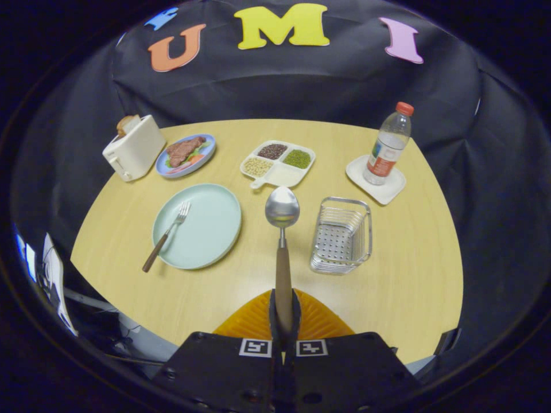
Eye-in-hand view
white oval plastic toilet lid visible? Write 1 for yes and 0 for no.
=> 0
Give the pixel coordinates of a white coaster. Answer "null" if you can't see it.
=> column 385, row 191
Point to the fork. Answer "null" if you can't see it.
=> column 166, row 235
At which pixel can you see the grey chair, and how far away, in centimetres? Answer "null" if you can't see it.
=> null
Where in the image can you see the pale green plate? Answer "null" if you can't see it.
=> column 205, row 230
